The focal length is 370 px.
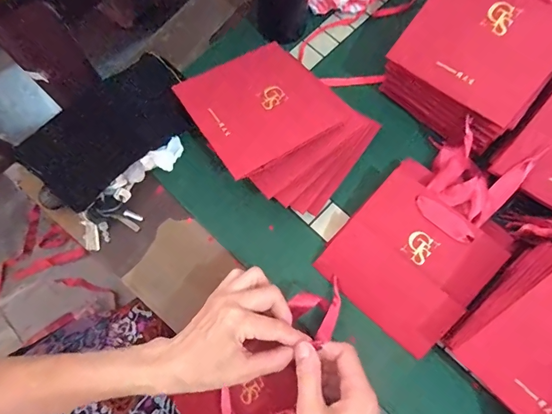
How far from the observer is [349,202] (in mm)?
432

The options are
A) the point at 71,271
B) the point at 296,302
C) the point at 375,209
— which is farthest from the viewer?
the point at 71,271

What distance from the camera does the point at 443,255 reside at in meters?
0.376

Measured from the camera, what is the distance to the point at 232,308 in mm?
314

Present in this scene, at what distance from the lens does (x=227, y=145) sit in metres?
0.384

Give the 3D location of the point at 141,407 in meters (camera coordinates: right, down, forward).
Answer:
(-0.161, 0.240, 0.445)

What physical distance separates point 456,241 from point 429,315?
7.9 cm

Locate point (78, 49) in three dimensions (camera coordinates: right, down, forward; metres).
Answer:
(-0.235, -0.187, 0.441)

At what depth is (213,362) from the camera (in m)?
0.307

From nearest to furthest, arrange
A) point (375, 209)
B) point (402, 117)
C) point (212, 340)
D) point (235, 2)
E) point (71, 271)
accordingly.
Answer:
point (212, 340), point (375, 209), point (402, 117), point (235, 2), point (71, 271)

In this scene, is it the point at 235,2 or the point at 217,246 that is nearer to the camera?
the point at 217,246

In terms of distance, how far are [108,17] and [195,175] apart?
21.0 centimetres

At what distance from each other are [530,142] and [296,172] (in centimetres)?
23.6

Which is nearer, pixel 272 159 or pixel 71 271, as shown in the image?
pixel 272 159

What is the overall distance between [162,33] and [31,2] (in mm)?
170

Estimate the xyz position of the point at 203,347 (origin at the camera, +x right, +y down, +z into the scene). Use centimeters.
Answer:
(-6.0, 11.6, 30.8)

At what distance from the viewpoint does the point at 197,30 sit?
50.2 cm

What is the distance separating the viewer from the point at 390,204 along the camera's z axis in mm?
392

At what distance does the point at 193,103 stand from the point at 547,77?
1.161 feet

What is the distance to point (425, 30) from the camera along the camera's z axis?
38.7 cm

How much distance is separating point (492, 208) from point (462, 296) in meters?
0.100

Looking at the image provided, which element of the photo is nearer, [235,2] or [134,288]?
[134,288]

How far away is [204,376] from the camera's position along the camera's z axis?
0.308 m
